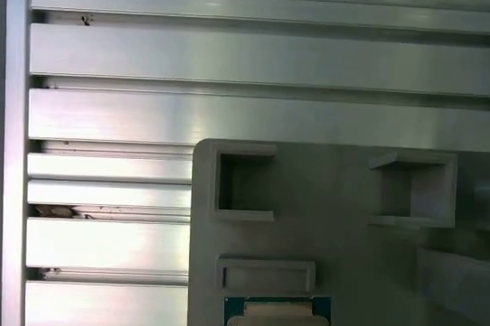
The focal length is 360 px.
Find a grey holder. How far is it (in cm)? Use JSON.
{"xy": [418, 178], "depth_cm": 21.0}
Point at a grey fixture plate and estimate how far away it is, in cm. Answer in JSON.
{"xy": [320, 189], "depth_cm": 21.8}
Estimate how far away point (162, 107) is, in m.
0.220
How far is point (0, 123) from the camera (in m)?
0.217
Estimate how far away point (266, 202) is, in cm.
21.7
